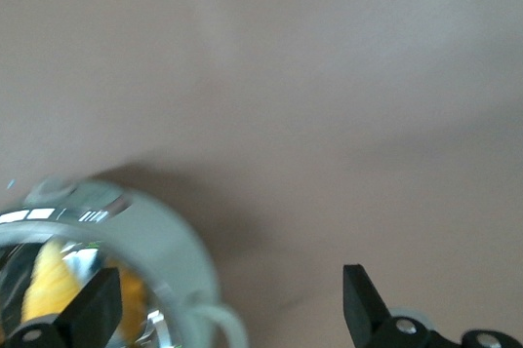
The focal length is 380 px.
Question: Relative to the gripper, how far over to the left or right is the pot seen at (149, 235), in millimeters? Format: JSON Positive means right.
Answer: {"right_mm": -79}

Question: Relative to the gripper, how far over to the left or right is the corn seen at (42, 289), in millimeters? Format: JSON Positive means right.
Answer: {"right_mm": -159}

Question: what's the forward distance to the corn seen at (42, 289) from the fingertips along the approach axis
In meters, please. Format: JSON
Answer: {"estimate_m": 0.125}

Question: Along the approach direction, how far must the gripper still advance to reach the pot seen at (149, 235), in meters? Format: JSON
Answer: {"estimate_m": 0.148}

